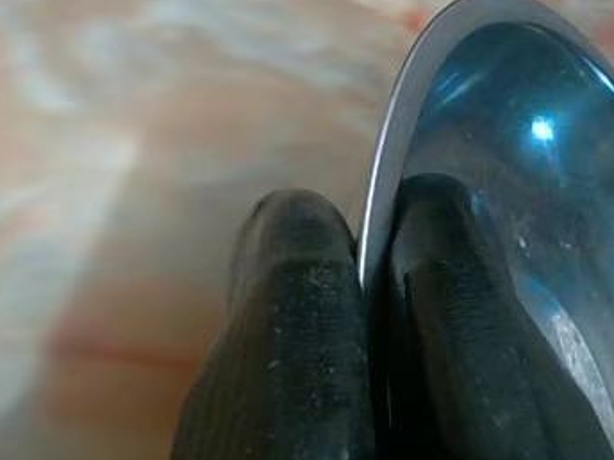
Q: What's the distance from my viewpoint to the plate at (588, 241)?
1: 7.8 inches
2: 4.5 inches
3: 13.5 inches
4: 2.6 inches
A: 1
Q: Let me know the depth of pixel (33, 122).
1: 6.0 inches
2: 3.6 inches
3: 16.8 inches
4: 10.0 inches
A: 1
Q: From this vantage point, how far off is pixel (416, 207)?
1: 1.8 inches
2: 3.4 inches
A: 2
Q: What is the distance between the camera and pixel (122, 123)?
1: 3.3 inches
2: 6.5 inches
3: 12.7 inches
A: 2
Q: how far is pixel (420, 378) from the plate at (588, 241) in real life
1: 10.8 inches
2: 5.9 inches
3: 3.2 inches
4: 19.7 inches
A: 2
